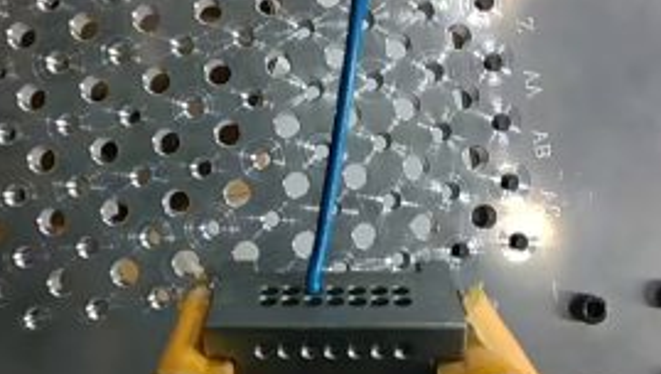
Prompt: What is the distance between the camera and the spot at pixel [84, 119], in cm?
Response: Roughly 24.0 cm.

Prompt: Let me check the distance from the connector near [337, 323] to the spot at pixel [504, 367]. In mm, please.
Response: 26 mm or so.

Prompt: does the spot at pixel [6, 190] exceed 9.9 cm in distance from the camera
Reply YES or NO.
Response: YES

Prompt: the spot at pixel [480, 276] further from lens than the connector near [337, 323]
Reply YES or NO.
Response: YES

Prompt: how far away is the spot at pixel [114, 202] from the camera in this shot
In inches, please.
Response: Estimated at 9.5 in.

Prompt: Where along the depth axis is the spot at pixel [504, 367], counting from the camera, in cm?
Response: It's about 11.3 cm away.

